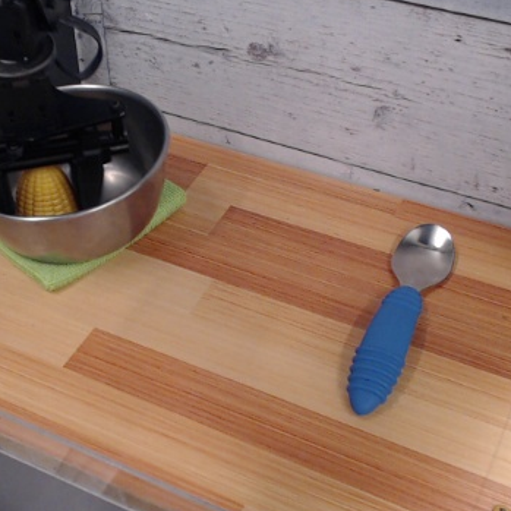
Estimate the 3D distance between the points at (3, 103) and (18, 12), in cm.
5.3
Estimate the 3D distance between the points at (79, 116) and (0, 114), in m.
0.044
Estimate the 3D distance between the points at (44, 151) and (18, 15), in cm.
9.0
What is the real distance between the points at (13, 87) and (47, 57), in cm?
2.3
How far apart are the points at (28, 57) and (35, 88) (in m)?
0.021
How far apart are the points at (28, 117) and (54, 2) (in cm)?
6.2
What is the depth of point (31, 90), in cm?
44.0
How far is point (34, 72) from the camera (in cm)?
42.5
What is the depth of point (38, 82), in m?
0.438
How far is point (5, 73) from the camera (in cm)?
42.1
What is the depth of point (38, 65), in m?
0.425
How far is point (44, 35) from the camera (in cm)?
43.4
